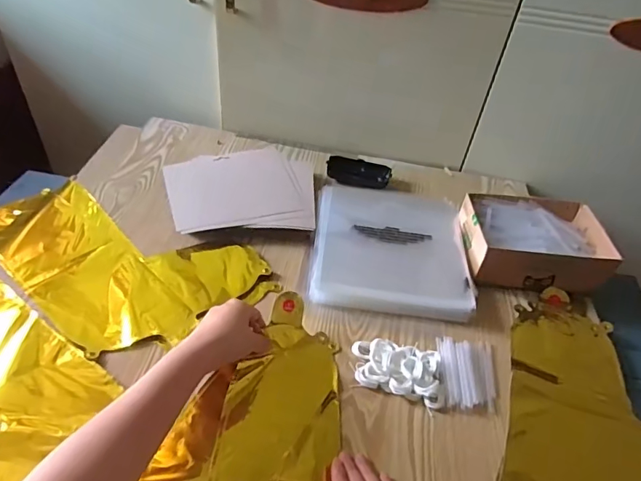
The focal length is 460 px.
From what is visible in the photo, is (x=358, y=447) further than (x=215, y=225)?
No

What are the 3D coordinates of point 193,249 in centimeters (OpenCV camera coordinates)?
(-18.3, 1.4, 65.8)

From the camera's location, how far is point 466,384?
1.728 ft

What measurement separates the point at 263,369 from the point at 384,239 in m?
0.263

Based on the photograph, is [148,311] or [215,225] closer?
[148,311]

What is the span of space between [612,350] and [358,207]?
1.264ft

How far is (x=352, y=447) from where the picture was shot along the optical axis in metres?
0.470

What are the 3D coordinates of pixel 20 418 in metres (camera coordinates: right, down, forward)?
(-0.306, 0.181, 0.462)

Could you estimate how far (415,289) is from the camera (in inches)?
24.12

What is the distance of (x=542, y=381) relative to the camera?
56.0 cm

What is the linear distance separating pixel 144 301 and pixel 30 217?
26.7 cm

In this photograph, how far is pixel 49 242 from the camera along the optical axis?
64.1cm

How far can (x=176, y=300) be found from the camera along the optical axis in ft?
1.904

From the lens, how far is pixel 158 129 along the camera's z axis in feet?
2.844

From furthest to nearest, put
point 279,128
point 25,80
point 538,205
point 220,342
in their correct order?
point 25,80 > point 279,128 > point 538,205 > point 220,342

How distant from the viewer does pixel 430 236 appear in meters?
0.686

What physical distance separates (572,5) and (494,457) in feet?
2.106

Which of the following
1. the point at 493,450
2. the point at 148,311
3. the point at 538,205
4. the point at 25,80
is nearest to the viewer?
the point at 493,450

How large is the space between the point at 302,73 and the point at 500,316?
1.743ft

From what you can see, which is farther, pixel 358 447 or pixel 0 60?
pixel 0 60

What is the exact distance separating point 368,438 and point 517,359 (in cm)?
22.8

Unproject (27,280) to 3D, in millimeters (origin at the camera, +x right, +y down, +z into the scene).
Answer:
(-377, 51, 580)

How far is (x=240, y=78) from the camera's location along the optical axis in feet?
2.709
